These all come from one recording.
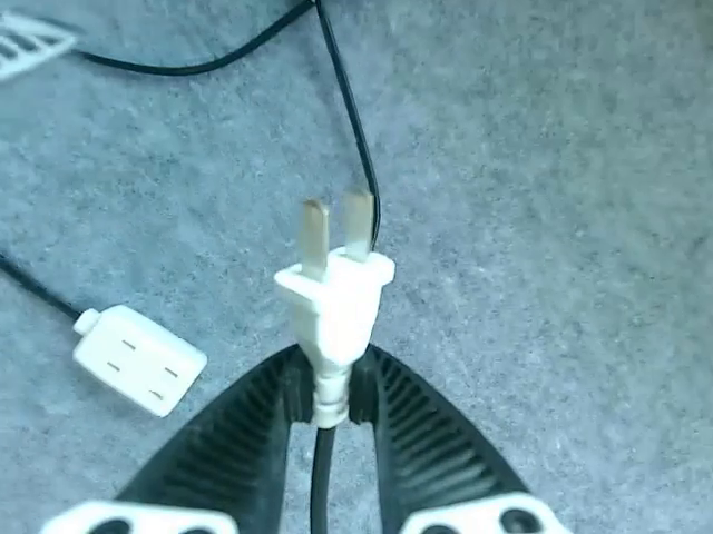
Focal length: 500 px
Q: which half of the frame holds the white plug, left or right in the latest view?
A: left
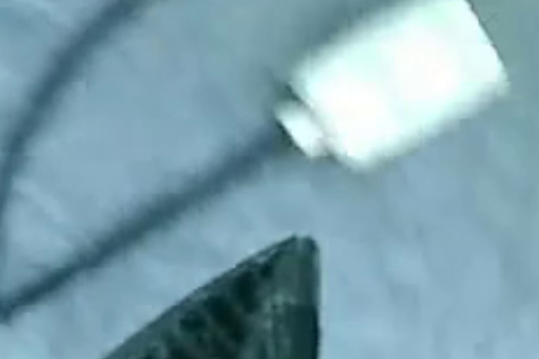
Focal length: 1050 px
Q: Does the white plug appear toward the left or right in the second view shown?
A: right
